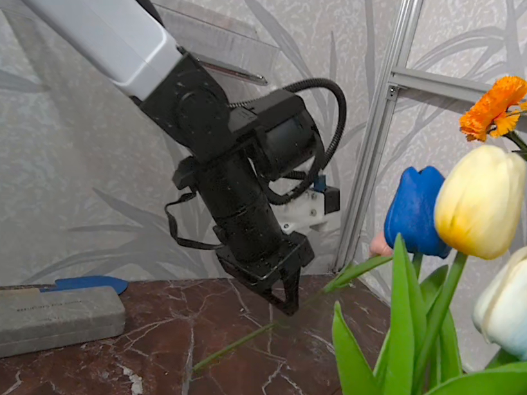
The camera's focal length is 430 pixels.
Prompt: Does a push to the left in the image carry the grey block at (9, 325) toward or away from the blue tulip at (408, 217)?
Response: away from

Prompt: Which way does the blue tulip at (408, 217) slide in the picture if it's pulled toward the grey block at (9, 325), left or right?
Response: left

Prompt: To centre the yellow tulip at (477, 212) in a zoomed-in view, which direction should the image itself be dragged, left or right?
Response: left

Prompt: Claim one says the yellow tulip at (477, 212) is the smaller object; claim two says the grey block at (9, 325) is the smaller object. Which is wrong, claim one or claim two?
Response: claim two

